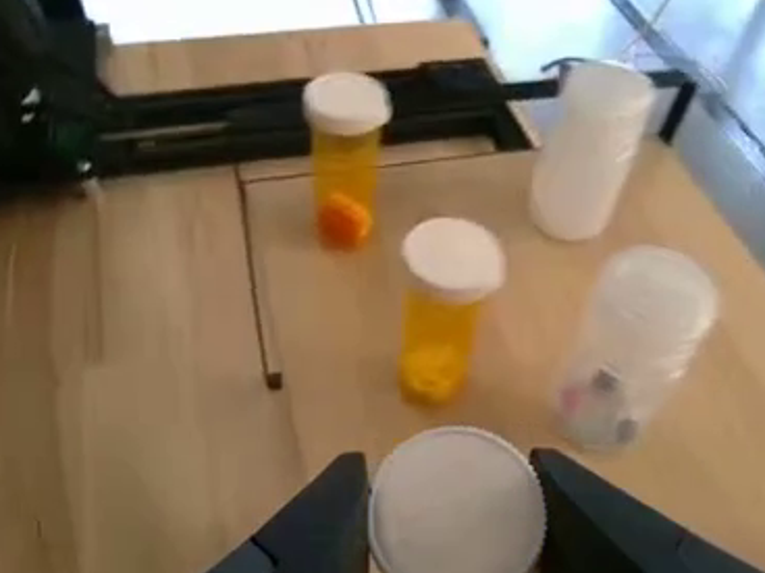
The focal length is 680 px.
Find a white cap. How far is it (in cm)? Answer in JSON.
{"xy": [346, 96], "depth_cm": 21.9}
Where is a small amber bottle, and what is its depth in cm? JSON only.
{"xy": [452, 248], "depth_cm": 17.9}
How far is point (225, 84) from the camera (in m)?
0.569
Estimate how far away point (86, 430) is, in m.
0.371
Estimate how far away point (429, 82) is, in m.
0.560
